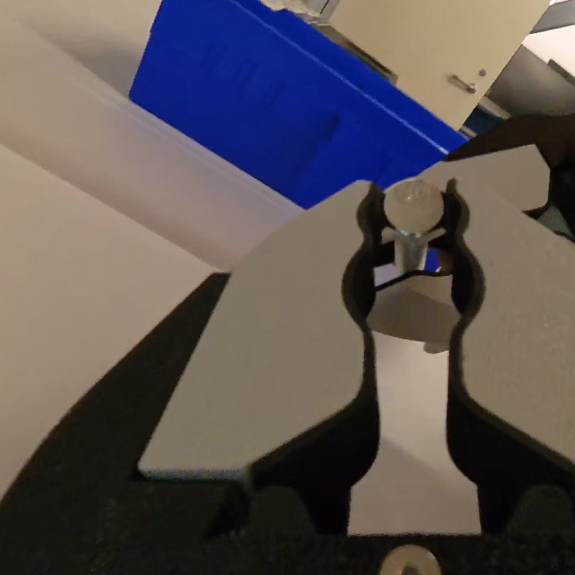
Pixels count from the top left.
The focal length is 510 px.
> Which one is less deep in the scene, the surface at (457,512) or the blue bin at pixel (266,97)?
surface at (457,512)
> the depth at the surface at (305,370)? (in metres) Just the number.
0.080
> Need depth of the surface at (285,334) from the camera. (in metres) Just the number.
0.087
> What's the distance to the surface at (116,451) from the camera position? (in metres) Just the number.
0.075
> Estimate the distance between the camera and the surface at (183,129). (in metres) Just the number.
0.395
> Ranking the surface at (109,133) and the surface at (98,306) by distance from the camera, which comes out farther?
surface at (109,133)
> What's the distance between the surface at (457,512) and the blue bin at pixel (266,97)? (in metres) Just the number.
0.283
